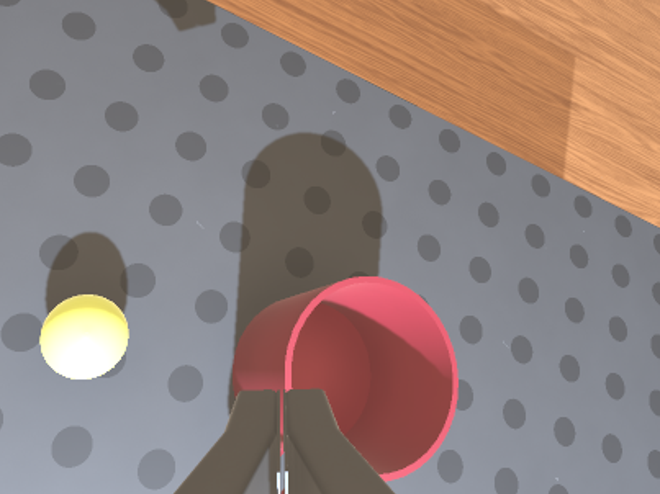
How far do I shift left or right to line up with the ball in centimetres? Left: 8.8 cm
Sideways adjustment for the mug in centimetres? Right: 4.8 cm
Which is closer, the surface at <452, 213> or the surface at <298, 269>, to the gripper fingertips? The surface at <298, 269>
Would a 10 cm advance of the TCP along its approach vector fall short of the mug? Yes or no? Yes
